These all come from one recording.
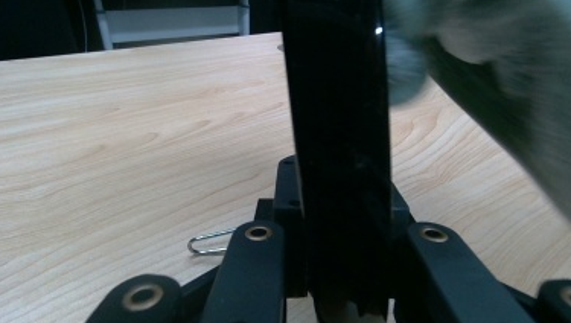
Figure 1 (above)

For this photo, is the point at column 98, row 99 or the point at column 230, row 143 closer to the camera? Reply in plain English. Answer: From the camera's viewpoint, the closer of the point at column 98, row 99 and the point at column 230, row 143 is the point at column 230, row 143.
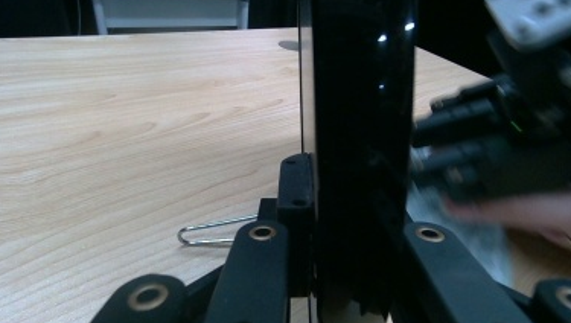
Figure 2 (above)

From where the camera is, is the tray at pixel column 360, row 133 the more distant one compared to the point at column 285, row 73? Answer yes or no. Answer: No
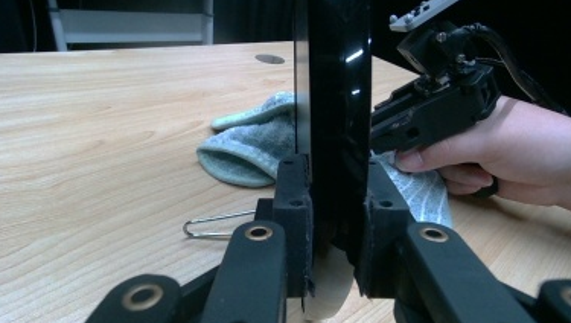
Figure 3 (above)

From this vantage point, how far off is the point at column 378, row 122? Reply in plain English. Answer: The distance from the camera to the point at column 378, row 122 is 27.7 cm.
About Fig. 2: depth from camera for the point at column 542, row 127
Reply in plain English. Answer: The distance from the camera to the point at column 542, row 127 is 14.8 cm.
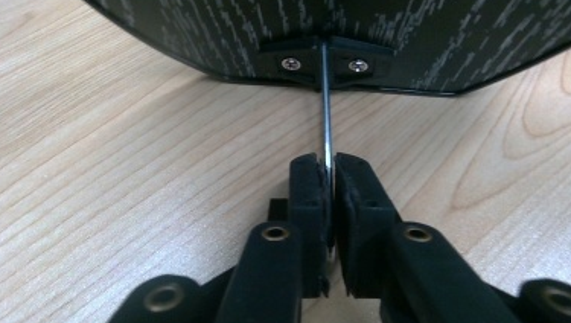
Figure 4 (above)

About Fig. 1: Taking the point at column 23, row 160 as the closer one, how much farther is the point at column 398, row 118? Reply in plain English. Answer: From the viewpoint, the point at column 398, row 118 is farther than the point at column 23, row 160 by approximately 10.1 cm.
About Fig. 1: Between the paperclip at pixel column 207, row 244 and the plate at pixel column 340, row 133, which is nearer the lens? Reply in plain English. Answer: From the camera's viewpoint, the closer of the plate at pixel column 340, row 133 and the paperclip at pixel column 207, row 244 is the plate.
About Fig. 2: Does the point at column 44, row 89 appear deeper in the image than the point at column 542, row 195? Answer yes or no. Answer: Yes
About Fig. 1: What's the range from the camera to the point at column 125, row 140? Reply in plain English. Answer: The photo places the point at column 125, row 140 at a depth of 28.0 cm.
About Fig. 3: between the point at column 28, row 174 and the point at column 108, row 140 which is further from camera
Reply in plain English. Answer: Comparing the point at column 28, row 174 with the point at column 108, row 140, the object at greater depth is the point at column 108, row 140.
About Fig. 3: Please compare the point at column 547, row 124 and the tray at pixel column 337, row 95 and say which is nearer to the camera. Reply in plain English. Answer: Between the point at column 547, row 124 and the tray at pixel column 337, row 95, the one closer to the camera is the tray at pixel column 337, row 95.
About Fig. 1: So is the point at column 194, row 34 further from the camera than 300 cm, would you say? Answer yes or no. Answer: No
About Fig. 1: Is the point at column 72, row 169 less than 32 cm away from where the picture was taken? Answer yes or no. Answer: Yes
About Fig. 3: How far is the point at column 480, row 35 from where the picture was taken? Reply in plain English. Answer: The camera is separated from the point at column 480, row 35 by 21.0 cm.
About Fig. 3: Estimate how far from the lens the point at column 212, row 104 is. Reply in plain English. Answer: From where the picture was taken, the point at column 212, row 104 is about 37.4 cm away.
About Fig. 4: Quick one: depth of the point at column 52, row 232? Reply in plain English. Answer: The distance from the camera to the point at column 52, row 232 is 11.3 cm.
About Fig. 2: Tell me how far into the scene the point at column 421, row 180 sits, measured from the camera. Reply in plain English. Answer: Seen from the camera, the point at column 421, row 180 lies at a depth of 17.9 cm.
